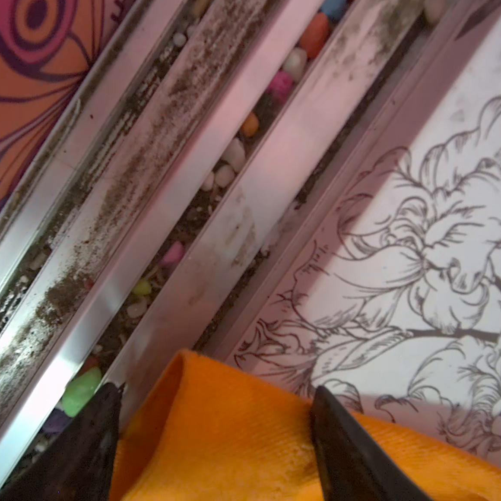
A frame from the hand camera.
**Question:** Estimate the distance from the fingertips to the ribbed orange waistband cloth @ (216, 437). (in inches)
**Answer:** 0.7 inches.

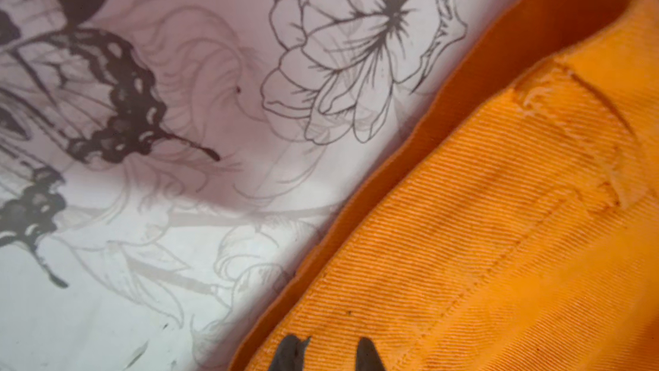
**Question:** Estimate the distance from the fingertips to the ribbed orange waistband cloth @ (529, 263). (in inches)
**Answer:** 2.8 inches.

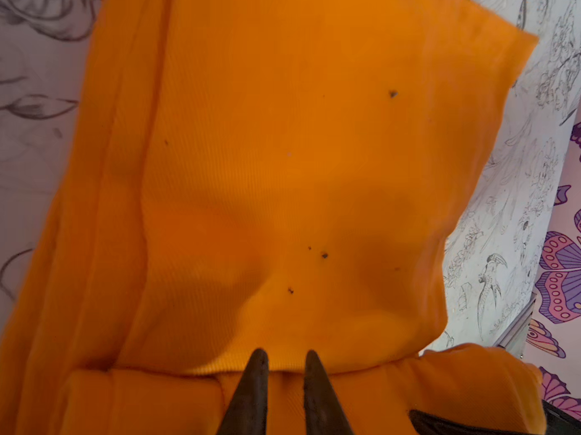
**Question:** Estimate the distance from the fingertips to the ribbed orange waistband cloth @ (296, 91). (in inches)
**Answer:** 3.6 inches.

